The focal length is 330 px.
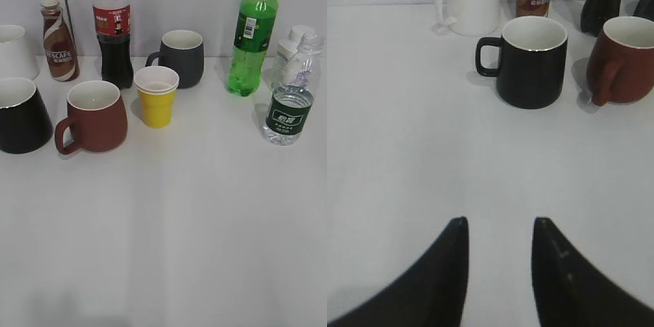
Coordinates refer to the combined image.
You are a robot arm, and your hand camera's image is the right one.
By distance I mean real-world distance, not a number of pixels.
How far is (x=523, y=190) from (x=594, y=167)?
0.086 meters

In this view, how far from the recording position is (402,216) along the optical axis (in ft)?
1.073

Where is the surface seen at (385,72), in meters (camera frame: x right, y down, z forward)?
(-0.152, -0.132, 0.485)

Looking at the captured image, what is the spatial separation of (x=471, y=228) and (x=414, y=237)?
0.053 m

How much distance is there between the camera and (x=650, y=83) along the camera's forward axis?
41.5 centimetres

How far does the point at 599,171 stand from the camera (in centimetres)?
36.3

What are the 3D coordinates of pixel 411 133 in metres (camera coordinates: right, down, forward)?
(-0.095, -0.037, 0.403)

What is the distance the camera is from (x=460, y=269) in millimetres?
99

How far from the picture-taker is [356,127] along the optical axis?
40.9 centimetres

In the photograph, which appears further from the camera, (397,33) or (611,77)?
(397,33)

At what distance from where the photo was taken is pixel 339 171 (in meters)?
0.364

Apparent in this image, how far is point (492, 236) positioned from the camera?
1.029 feet

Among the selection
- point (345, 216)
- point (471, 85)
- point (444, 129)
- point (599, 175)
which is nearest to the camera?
point (345, 216)

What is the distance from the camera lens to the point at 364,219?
0.325 meters

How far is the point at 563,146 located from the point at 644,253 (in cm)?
14.1

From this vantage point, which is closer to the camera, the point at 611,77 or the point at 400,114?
the point at 611,77
